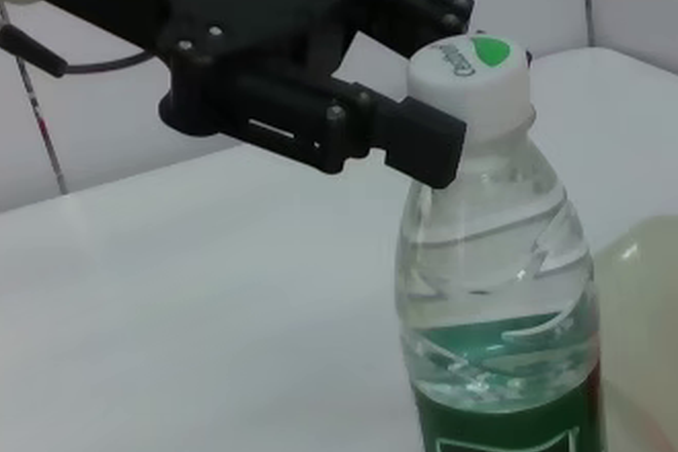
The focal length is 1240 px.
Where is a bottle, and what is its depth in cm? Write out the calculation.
Pixel: (512, 405)
Edge pixels: (402, 326), (596, 304)
Size in the image = √((596 - 402)² + (326 - 304)²) = 195 px
Actual size ≈ 6.0 cm
Depth = focal length × actual size / size in the image = 1240 × 6.0 / 195 = 38.2 cm
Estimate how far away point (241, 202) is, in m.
0.78
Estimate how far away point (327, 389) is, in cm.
56.2
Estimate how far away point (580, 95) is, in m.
0.84
